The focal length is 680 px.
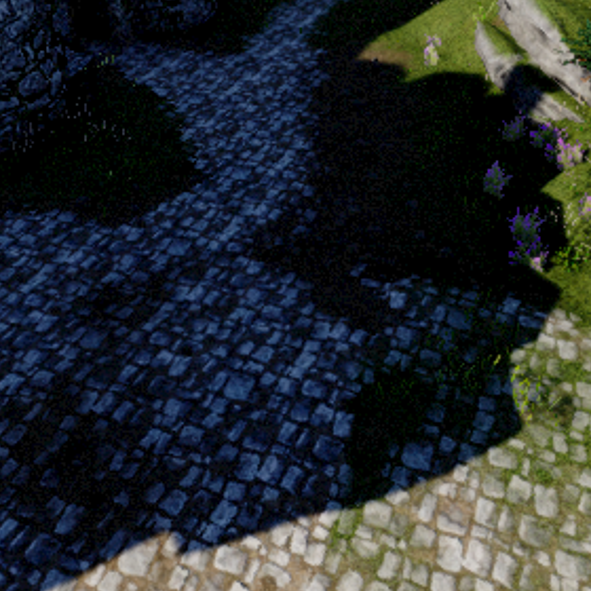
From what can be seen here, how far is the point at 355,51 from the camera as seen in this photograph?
2009 centimetres

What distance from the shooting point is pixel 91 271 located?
13.0 meters

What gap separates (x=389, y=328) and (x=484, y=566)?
3874mm

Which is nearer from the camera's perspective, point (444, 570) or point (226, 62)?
point (444, 570)

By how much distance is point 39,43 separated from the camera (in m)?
15.9

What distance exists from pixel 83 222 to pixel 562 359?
9.53m

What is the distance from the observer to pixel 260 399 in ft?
34.6

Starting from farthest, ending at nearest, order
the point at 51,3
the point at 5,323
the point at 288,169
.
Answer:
the point at 51,3, the point at 288,169, the point at 5,323

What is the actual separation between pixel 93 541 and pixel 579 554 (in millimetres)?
6006

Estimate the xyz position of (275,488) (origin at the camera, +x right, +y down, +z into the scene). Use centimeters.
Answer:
(-30, 248, 954)

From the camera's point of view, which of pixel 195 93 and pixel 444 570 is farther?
pixel 195 93

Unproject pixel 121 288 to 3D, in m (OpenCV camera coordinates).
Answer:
(-3.31, -0.22, 12.69)

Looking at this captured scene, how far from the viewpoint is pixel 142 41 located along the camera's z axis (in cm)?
2045

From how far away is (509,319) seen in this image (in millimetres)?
11778

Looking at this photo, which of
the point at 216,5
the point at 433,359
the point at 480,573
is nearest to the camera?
the point at 480,573

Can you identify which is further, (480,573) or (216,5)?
(216,5)

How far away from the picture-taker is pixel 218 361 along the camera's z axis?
36.4ft

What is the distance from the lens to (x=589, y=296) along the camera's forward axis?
40.6 feet

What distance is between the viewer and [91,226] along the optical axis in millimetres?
14002

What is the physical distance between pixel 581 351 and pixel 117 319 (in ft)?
25.4

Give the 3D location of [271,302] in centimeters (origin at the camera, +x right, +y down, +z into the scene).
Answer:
(-47, 4, 1219)

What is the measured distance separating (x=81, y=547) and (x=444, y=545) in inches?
179

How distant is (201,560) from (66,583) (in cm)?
164
